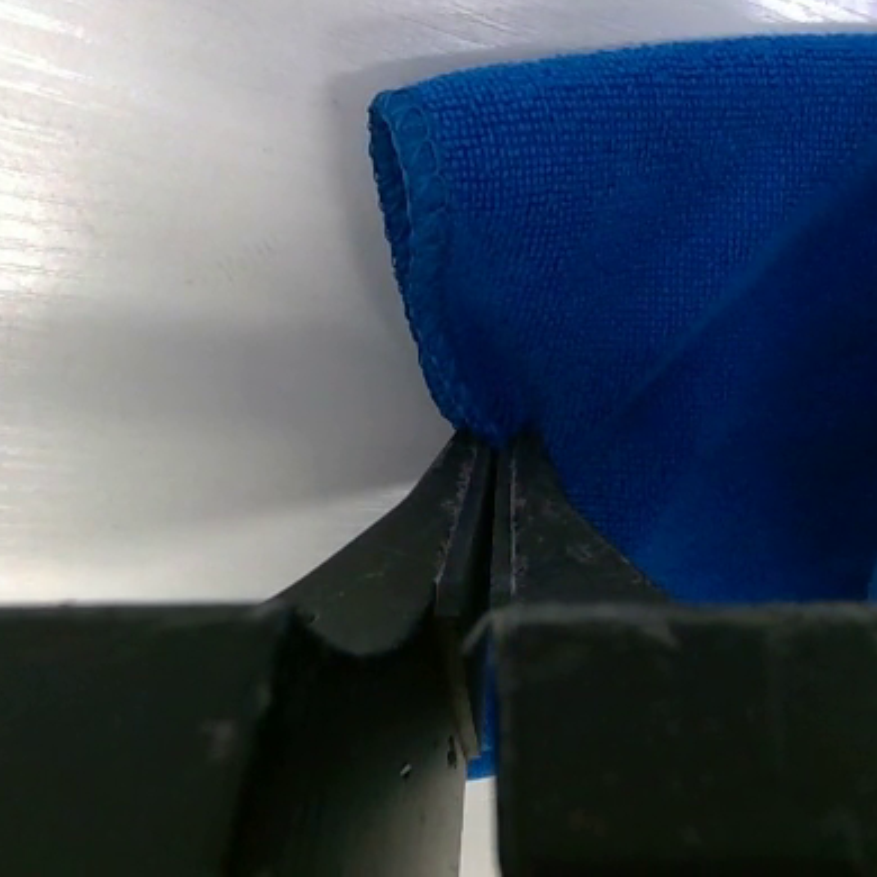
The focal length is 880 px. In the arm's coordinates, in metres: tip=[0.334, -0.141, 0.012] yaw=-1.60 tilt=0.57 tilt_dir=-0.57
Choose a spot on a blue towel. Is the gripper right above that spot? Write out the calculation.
Blue towel: at (752, 315)
Going straight down, the gripper lands at: (498, 445)
Error right in the image ≈ 0.038 m
Error up in the image ≈ 0.024 m
Image right, in the arm's axes = (cos(yaw), sin(yaw)) = (cos(-1.60), sin(-1.60)) = (-0.029, -1.000)
Image up, in the arm's axes = (-sin(yaw), cos(yaw)) = (1.000, -0.029)
Move = error right × image right + error up × image up = 0.038 × (-0.029, -1.000) + 0.024 × (1.000, -0.029) = (0.023, -0.039) m
Goal = tip + move = (0.334, -0.141) + (0.023, -0.039) = (0.357, -0.180) m
Length of the move = √(0.023² + (-0.039)²) = 0.045 m
Lined up (within 0.02 m)? 0.045 ≥ 0.02, so no
